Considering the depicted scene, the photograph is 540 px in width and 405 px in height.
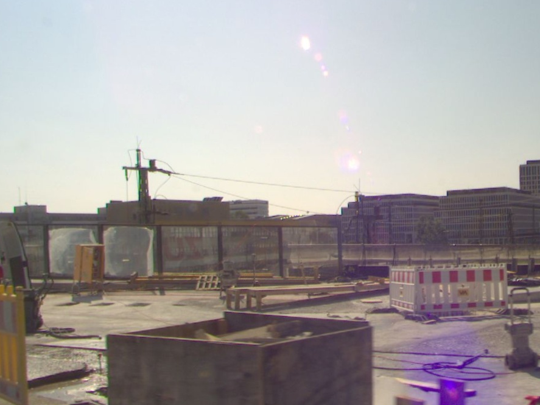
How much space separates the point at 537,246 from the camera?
22.7m

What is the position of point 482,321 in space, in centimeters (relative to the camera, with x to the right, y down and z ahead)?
(436, 236, 1169)

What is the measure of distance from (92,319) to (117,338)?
3.27 m

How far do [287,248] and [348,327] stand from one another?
9.09 m

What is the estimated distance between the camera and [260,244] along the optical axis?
20.7 metres

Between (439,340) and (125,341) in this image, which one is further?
(125,341)

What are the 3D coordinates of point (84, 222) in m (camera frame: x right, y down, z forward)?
(-6.00, 0.69, 21.69)

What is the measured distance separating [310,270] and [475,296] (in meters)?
7.84

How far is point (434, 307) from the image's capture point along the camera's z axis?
1263cm

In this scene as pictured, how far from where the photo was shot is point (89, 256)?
1917cm

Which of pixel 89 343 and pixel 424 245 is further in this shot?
pixel 424 245

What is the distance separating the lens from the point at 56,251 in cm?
2221

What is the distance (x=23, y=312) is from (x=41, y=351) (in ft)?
15.7

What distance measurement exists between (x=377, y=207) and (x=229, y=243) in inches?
345

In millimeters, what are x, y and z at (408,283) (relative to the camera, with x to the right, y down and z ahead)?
(3128, 1753, 13190)

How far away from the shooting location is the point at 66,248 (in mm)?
22167

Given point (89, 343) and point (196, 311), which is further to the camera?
point (196, 311)

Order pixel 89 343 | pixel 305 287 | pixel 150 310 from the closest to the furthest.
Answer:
1. pixel 89 343
2. pixel 150 310
3. pixel 305 287

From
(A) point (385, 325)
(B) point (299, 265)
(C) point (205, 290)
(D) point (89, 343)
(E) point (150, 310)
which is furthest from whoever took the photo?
(B) point (299, 265)

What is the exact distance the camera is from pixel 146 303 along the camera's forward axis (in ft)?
56.8

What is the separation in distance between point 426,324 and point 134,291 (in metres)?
11.1

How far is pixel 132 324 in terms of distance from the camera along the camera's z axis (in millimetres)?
12999

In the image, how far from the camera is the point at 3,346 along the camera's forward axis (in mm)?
5759
